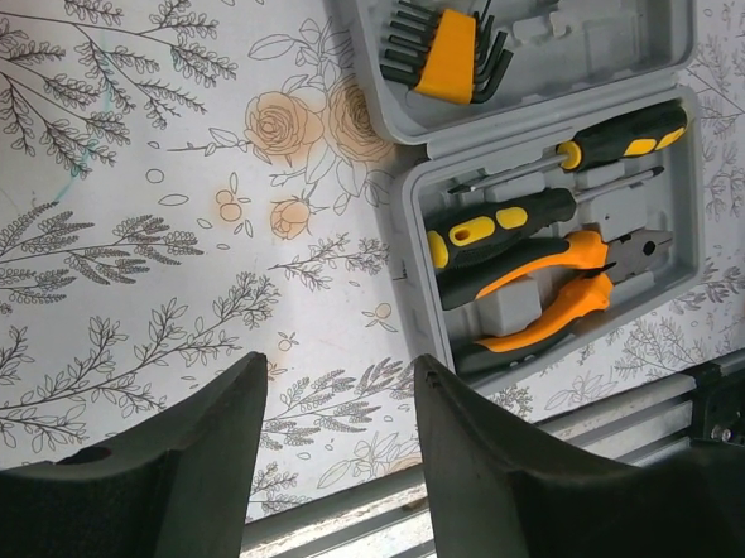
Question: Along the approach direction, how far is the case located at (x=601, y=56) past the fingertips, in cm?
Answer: 18.7 cm.

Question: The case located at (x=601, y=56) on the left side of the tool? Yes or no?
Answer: No.

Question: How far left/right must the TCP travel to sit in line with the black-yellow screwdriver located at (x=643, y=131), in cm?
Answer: 15.9 cm to the right.

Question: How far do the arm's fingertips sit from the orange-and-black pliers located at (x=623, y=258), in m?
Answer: 0.206 m.

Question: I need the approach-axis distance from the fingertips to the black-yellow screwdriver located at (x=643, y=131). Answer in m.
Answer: 0.151 m.

